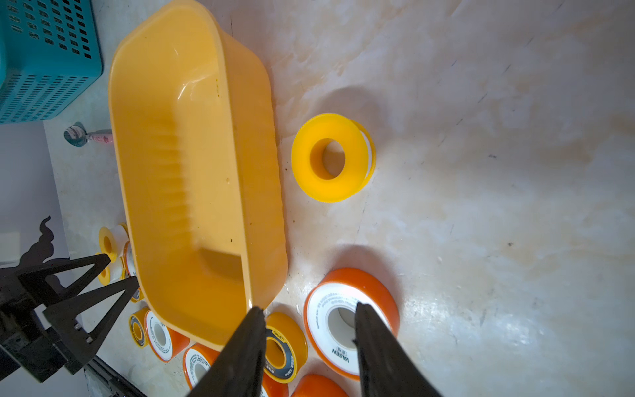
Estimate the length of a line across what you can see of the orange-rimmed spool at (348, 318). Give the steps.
True size ≈ 7.9 cm
Edges: (318, 355), (380, 282)
Size in pixels = sqrt((380 - 318)^2 + (355 - 282)^2) = 96 px
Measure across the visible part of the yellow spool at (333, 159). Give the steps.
True size ≈ 5.7 cm
Edges: (313, 117), (351, 195)
Size in pixels = sqrt((351 - 313)^2 + (195 - 117)^2) = 87 px
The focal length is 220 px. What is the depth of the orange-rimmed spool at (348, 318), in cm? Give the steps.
Distance = focal length * true size / size in pixels = 220 * 7.9 / 96 = 18.1 cm
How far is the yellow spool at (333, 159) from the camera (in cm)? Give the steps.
Distance = focal length * true size / size in pixels = 220 * 5.7 / 87 = 14.4 cm
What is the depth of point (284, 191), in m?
0.21
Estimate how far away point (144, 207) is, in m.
0.24
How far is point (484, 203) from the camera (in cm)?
13.8
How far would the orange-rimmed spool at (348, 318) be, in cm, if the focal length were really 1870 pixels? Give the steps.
Distance = focal length * true size / size in pixels = 1870 * 7.9 / 96 = 153.9 cm
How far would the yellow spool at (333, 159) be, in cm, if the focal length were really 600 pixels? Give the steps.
Distance = focal length * true size / size in pixels = 600 * 5.7 / 87 = 39.3 cm
